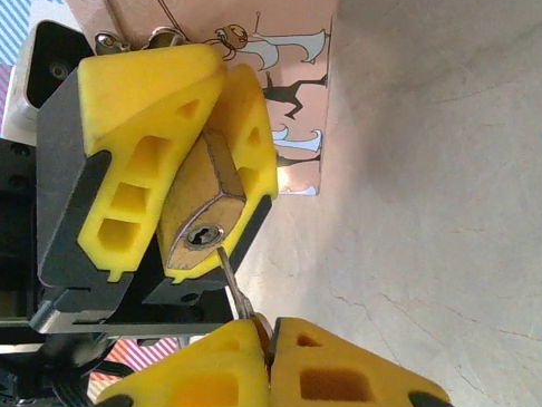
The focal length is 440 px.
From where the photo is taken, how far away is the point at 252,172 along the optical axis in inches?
5.07

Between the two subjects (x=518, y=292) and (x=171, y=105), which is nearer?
(x=171, y=105)

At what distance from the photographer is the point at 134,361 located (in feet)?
2.178

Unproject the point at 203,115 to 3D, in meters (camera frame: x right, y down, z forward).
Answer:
(-0.017, -0.022, 0.107)

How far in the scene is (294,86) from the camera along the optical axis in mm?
152

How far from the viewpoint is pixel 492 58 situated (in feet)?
0.565

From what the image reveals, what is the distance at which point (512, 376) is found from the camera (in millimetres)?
154

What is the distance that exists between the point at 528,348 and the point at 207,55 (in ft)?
0.457

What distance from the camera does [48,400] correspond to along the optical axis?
6.65 inches

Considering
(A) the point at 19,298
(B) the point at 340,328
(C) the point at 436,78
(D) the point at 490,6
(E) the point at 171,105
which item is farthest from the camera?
(B) the point at 340,328

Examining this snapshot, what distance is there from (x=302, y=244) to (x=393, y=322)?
0.110 metres

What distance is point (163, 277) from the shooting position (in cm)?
13.0

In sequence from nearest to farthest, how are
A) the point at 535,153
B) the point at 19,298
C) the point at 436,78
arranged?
1. the point at 19,298
2. the point at 535,153
3. the point at 436,78

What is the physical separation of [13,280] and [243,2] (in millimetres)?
108

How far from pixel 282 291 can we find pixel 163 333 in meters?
0.195

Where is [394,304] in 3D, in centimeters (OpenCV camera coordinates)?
(5.9, 4.9, 21.5)

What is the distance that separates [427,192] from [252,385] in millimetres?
157

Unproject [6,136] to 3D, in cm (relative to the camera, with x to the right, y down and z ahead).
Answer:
(-10.7, -2.7, 17.2)

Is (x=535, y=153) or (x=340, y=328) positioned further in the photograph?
(x=340, y=328)

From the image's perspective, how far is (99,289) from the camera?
0.119 meters

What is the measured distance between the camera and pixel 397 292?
21.4 cm

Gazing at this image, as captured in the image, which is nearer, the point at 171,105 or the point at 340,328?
the point at 171,105

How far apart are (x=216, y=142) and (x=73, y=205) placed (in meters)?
0.038
